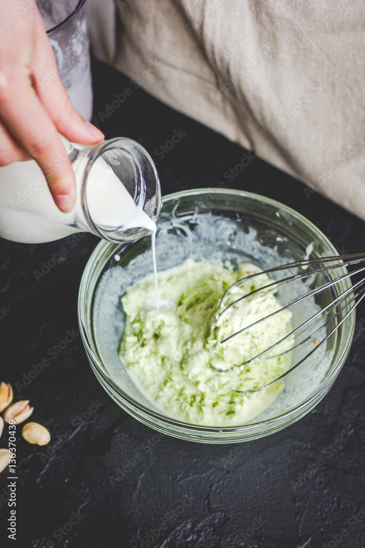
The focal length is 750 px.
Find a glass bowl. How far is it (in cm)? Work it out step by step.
Location: (214, 241)
Edges: (78, 307), (349, 289)
Size in the image = √((349 - 78)² + (307 - 289)²) = 272 px
True size ≈ 21.9 cm
Distance = focal length · true size / size in the image = 750 · 21.9 / 272 = 60.4 cm
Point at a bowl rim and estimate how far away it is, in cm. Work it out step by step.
Location: (176, 422)
Edges: (80, 286), (334, 380)
Size in the image = √((334 - 80)² + (380 - 286)²) = 271 px
True size ≈ 19.3 cm
Distance = focal length · true size / size in the image = 750 · 19.3 / 271 = 53.4 cm
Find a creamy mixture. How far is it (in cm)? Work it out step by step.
Location: (197, 344)
Edges: (128, 290), (277, 393)
Size in the image = √((277 - 128)² + (393 - 290)²) = 181 px
True size ≈ 13.6 cm
Distance = focal length · true size / size in the image = 750 · 13.6 / 181 = 56.4 cm
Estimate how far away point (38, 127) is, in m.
0.425
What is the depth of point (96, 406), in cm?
58.4
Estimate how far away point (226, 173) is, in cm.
69.4
